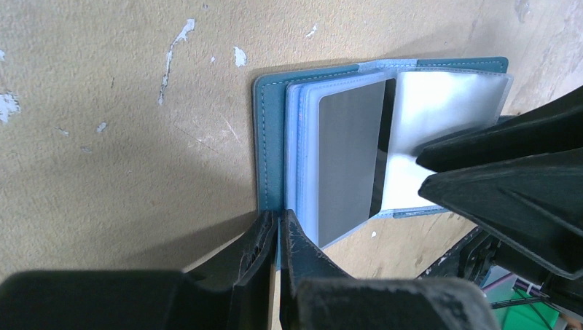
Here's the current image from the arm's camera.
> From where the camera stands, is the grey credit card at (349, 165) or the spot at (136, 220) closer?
the spot at (136, 220)
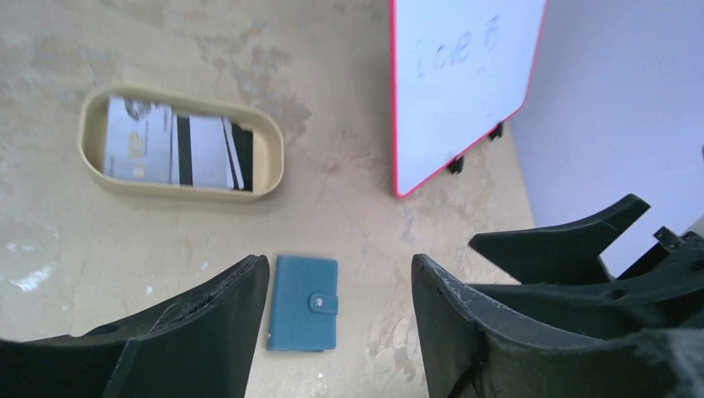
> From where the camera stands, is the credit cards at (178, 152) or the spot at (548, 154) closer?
the credit cards at (178, 152)
